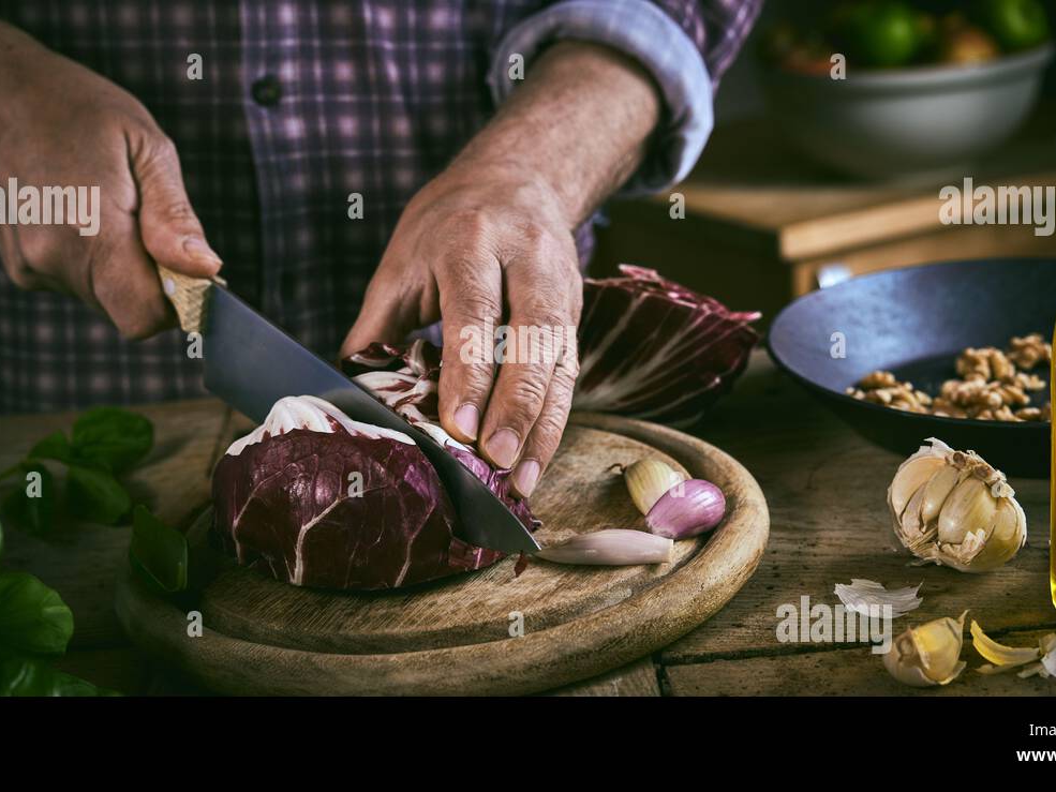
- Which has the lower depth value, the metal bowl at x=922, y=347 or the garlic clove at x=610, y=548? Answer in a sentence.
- In the depth comparison of the metal bowl at x=922, y=347 and the garlic clove at x=610, y=548, the closer one is the garlic clove.
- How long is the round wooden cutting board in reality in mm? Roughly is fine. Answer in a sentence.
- At full length, the round wooden cutting board measures close to 311 millimeters.
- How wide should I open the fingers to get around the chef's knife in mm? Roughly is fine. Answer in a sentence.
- The real width of the chef's knife is roughly 51 millimeters.
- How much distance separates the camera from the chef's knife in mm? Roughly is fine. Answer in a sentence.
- The z-distance from the camera to the chef's knife is 1063 millimeters.
